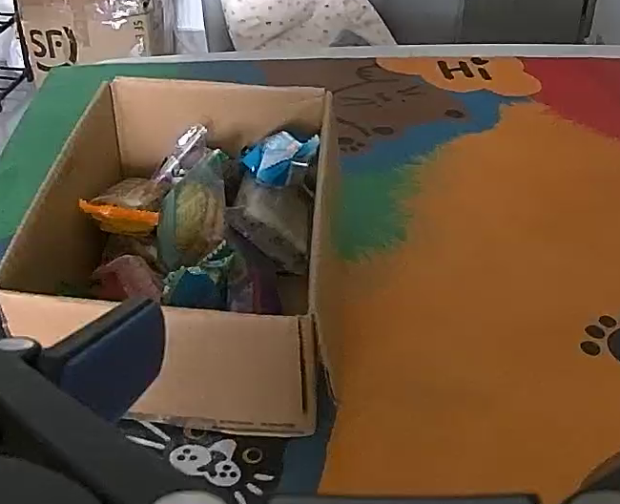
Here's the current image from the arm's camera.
what depth is pixel [538, 6] at
Round it. Spell it out.
Two hundred fifteen centimetres.
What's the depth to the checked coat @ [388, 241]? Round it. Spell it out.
Can't see any checked coat.
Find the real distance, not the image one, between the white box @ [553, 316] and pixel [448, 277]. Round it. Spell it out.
No white box in this image.
please estimate depth for pixel [234, 216]
Round it. Spell it out.
Forty-three centimetres.
pixel [356, 119] or the box @ [177, 241] nearer to camera
The box @ [177, 241].
